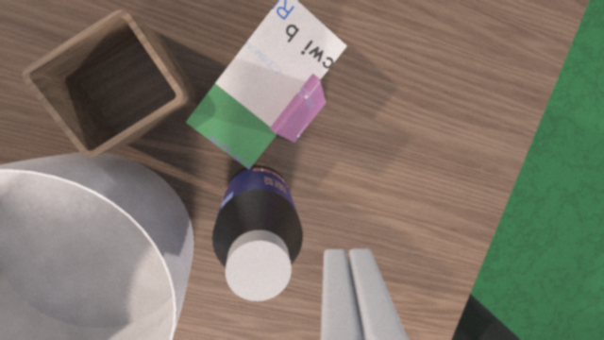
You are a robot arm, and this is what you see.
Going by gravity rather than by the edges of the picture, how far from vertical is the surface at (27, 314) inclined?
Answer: 6 degrees
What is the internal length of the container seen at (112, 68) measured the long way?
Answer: 6.2 cm
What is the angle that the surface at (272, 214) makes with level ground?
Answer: 63 degrees
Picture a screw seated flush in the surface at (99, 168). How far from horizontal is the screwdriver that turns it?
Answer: 3 degrees
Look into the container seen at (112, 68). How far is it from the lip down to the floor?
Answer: 5.5 cm
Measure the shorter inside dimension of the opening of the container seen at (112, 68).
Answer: 5.2 cm
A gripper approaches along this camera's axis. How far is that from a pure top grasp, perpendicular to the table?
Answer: 14 degrees
